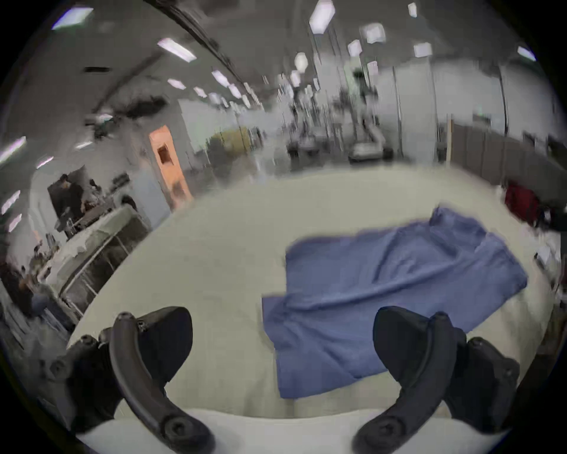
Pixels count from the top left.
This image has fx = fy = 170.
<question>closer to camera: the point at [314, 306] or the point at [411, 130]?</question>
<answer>The point at [314, 306]</answer>
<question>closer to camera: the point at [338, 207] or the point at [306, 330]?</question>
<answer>The point at [306, 330]</answer>
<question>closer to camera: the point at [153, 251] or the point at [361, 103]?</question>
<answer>The point at [153, 251]</answer>
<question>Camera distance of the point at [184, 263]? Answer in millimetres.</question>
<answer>~444 mm</answer>
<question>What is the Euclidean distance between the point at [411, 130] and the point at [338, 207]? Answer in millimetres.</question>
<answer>~3092 mm</answer>
